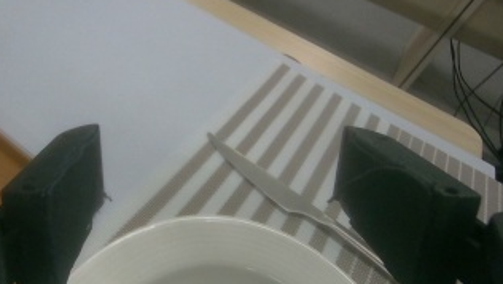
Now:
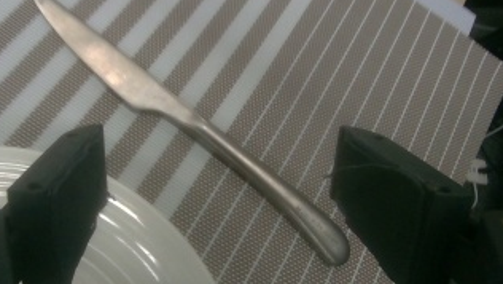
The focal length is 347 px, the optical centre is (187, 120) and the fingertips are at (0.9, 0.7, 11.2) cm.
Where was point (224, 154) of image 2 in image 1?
[351, 245]
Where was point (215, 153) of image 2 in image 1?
[345, 245]
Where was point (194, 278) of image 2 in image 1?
out of view
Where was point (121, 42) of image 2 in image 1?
[269, 169]
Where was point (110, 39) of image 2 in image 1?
[262, 166]
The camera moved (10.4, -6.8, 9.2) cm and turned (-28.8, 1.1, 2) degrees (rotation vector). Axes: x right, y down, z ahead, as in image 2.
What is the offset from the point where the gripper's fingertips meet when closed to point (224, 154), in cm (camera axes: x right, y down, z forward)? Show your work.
Same point in image 1: (351, 245)
Lens distortion: small
Without the rotation = (351, 245) rotated by (28.8, -1.1, -2) degrees = (337, 59)
Parallax in x = 337 - 224 = 113 px
Pixels from centre = 337 - 187 = 150 px
Depth = (focal length * move right - pixels from centre * move ahead) / parallax = (347 * 10.4 - 150 * 9.2) / 113 = (3608.8 - 1380) / 113 = 2228.8 / 113 = 19.7 cm
Right of the camera = (x - centre x) * depth / focal length = (224 - 187) * 19.7 / 347 = 2.1 cm
Down from the camera = (y - centre y) * depth / focal length = (154 - 120) * 19.7 / 347 = 1.9 cm
From the fingertips = (right, down, depth) - fingertips = (2.1, 1.9, 19.7) - (0.9, 0.7, 11.2) = (1.2, 1.2, 8.5) cm
Between the fingers? no
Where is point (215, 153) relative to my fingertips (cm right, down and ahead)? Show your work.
Same point in image 1: (345, 245)
Lens distortion: small
Without the rotation = (345, 245) rotated by (28.8, -1.1, -2) degrees = (331, 60)
Parallax in x = 331 - 215 = 116 px
Pixels from centre = 331 - 187 = 144 px
Depth = (focal length * move right - pixels from centre * move ahead) / parallax = (347 * 10.4 - 144 * 9.2) / 116 = (3608.8 - 1324.8) / 116 = 2284 / 116 = 19.7 cm
Right of the camera = (x - centre x) * depth / focal length = (215 - 187) * 19.7 / 347 = 1.6 cm
Down from the camera = (y - centre y) * depth / focal length = (153 - 120) * 19.7 / 347 = 1.9 cm
From the fingertips = (right, down, depth) - fingertips = (1.6, 1.9, 19.7) - (0.9, 0.7, 11.2) = (0.7, 1.2, 8.5) cm
Between the fingers? no
